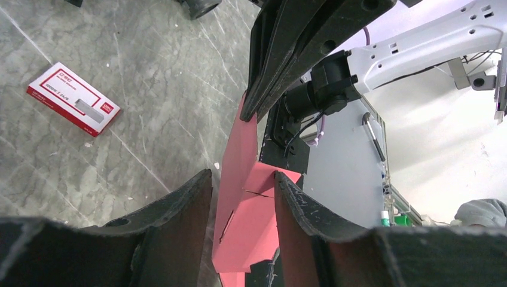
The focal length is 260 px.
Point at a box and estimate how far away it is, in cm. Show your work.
Location: (58, 89)
Opposite edges: (61, 114), (86, 81)
Apparent span = √((86 − 61)² + (114 − 81)²) = 41 px
Real span ≈ 4.0 cm
Depth = focal length × real span ÷ apparent span = 260 × 4.0 ÷ 41 = 25.4 cm
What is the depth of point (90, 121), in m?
0.252
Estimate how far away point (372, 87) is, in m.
0.408
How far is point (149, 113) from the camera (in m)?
0.314
